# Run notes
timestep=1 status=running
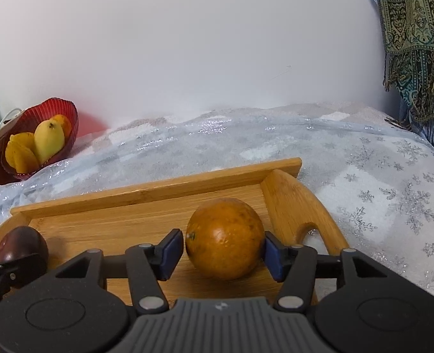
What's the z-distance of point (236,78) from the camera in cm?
48.1 centimeters
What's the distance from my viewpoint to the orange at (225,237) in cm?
11.6 centimeters
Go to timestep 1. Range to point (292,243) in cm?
15.7 centimeters
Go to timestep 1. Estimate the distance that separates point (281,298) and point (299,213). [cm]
11.2 centimeters
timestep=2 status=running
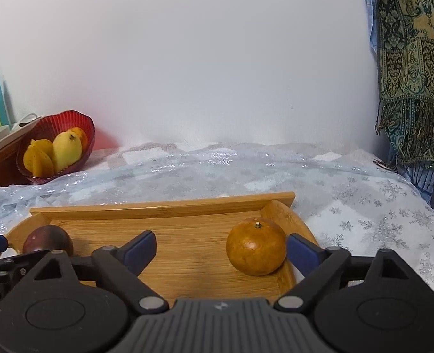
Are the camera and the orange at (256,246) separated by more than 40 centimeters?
no
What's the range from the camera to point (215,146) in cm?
52.9 centimeters
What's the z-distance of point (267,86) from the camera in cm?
51.8 centimeters
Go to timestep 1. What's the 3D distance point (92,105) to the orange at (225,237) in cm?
56.2 centimeters
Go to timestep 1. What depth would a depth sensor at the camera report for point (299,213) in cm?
16.4 centimeters
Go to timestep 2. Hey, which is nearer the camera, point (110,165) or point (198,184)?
point (198,184)
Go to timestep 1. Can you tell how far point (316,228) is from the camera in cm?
15.0 centimeters
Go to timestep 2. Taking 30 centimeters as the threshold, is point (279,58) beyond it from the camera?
yes
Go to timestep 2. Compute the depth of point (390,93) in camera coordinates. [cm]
41.4 centimeters
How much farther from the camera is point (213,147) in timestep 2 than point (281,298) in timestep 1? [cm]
45.8 centimeters
